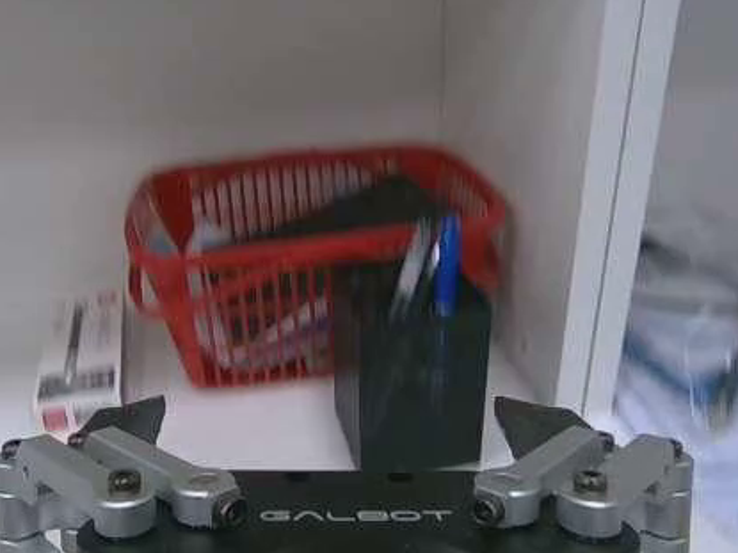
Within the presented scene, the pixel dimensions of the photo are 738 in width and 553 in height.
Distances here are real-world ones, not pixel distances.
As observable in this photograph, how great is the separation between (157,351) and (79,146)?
0.577ft

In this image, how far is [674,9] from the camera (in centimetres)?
34.0

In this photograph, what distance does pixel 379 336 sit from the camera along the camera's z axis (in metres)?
0.351

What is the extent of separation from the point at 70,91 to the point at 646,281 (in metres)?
0.452

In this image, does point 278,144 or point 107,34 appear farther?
point 278,144

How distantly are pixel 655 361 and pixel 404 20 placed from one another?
309 mm

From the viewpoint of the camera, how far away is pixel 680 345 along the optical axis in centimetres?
45.0

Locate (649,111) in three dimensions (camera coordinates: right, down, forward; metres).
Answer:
(0.141, -0.084, 0.362)

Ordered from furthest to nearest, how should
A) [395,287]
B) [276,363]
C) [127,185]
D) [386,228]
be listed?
[127,185], [386,228], [276,363], [395,287]

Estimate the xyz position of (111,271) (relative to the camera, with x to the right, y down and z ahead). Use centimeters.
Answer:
(-22.4, -0.5, 58.4)

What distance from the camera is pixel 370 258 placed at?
420mm

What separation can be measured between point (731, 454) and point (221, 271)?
11.99 inches

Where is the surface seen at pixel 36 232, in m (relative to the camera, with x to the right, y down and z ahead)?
(-0.278, -0.037, 0.555)

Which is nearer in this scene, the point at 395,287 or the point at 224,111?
the point at 395,287

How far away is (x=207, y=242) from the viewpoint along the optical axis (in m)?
0.555

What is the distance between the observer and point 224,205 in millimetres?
568

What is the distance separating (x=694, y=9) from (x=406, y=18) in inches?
9.76

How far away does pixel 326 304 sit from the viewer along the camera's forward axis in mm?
446

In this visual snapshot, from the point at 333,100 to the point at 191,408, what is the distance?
10.58 inches

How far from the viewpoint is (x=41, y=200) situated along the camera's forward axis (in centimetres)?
54.3

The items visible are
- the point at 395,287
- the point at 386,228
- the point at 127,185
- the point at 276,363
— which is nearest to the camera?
the point at 395,287

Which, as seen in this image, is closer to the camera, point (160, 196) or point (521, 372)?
point (521, 372)

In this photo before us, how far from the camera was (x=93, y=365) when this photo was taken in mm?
464
